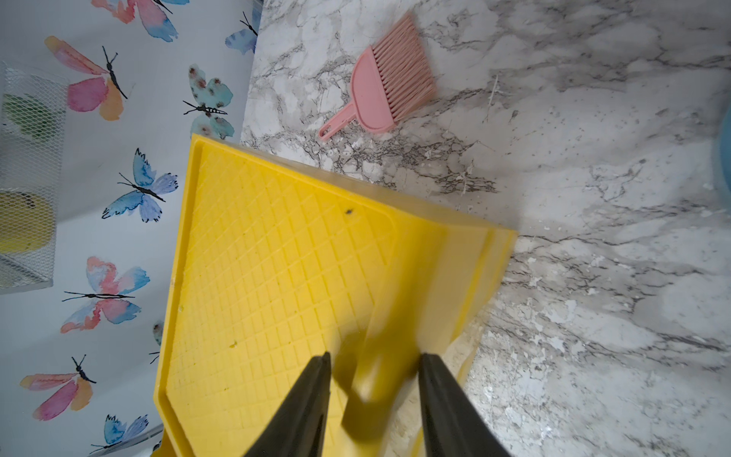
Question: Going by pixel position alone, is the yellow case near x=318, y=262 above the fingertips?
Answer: yes

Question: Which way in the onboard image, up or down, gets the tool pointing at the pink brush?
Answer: up

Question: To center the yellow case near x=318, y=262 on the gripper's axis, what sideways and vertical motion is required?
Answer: 2.1cm left; 2.8cm up

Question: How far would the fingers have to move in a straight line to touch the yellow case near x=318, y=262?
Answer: 4.4cm

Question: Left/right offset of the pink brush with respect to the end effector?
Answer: 3.0cm right

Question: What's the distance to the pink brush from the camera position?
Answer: 33.7cm

